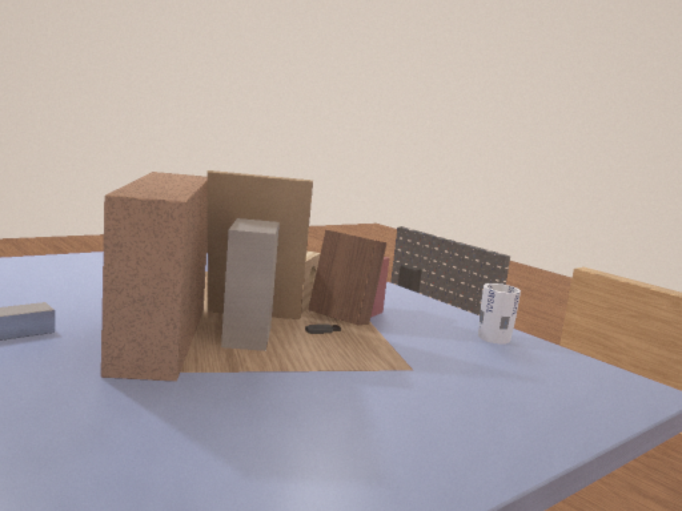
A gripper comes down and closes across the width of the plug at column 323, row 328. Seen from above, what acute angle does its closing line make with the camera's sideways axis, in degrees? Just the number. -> 64
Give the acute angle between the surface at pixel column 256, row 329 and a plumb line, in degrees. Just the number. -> 0
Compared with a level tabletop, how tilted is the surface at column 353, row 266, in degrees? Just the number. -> 78
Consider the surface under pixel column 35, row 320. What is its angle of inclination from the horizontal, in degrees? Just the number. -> 89
